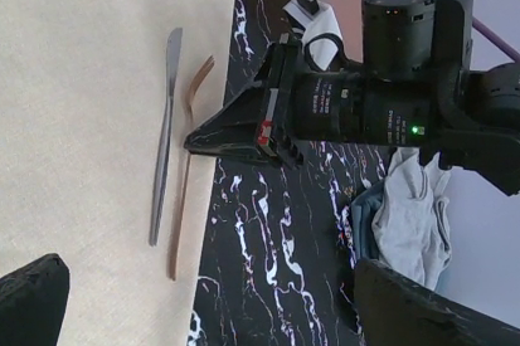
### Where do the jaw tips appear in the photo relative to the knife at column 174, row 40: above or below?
below

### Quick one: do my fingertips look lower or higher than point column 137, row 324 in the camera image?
higher

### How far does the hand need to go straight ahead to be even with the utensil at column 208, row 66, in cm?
approx. 34.2 cm

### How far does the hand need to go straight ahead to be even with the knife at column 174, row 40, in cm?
approx. 33.8 cm

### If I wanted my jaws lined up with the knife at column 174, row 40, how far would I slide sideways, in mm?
44 mm left

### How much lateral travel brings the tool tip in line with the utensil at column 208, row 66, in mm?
12 mm left

